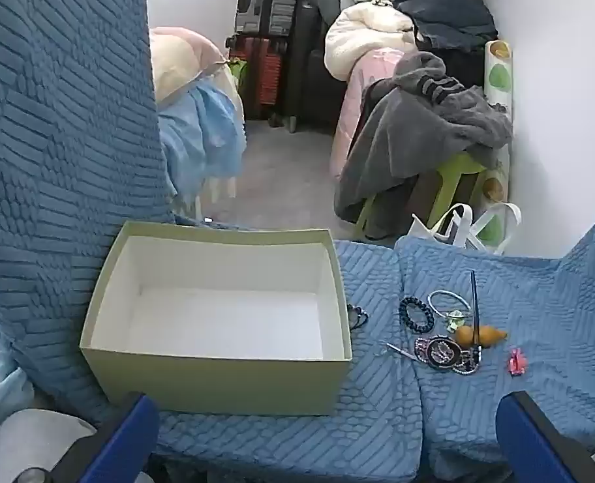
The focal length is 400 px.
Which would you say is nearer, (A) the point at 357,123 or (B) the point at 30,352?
(B) the point at 30,352

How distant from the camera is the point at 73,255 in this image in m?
0.339

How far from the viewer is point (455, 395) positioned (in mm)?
426

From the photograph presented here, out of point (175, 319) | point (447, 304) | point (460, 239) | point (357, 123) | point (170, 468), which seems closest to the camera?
point (170, 468)

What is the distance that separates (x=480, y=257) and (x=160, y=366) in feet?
1.823

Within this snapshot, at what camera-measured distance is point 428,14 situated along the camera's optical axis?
1188mm

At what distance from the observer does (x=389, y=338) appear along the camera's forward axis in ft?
1.587

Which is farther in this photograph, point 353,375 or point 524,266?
point 524,266

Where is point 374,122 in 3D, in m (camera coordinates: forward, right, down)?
(1.076, 0.209, -0.335)

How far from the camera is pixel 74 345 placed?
13.01 inches

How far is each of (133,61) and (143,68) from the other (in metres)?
0.026

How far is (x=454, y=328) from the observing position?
0.498 metres

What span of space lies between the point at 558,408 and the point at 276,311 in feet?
1.343

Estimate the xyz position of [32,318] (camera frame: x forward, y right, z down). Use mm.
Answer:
(274, -220, 57)

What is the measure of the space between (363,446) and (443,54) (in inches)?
47.58

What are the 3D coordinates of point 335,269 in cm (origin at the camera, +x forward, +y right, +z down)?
(42.1, 4.0, 2.9)

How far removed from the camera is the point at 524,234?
3.223 ft

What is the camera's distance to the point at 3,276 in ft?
0.786

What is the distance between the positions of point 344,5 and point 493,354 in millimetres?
1501

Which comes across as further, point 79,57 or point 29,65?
point 79,57

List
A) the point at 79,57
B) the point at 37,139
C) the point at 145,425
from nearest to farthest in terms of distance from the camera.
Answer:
the point at 145,425 → the point at 37,139 → the point at 79,57

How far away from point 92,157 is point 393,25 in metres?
1.193

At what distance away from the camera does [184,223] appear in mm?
605
